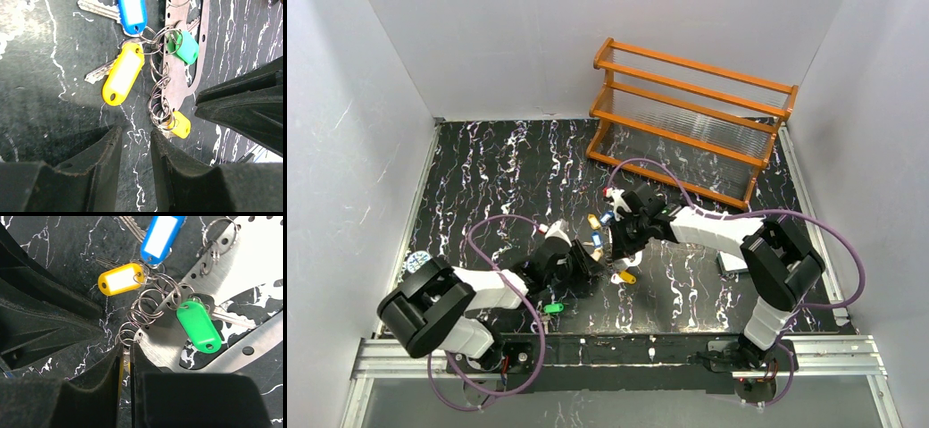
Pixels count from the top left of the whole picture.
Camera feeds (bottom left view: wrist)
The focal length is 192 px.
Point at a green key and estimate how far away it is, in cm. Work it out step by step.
Pixel: (198, 327)
Edges: (186, 333), (211, 321)
Apparent span = sqrt((211 - 186)^2 + (333 - 321)^2) = 28 px
True span: about 2.2 cm
Distance = focal length * true span / apparent span = 192 * 2.2 / 28 = 15.1 cm
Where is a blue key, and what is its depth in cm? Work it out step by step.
Pixel: (161, 236)
Edges: (147, 231), (172, 242)
Apparent span = sqrt((172 - 147)^2 + (242 - 231)^2) = 27 px
True span: about 2.2 cm
Distance = focal length * true span / apparent span = 192 * 2.2 / 27 = 15.6 cm
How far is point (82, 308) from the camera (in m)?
0.180
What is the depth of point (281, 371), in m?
0.143
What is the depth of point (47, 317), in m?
0.133
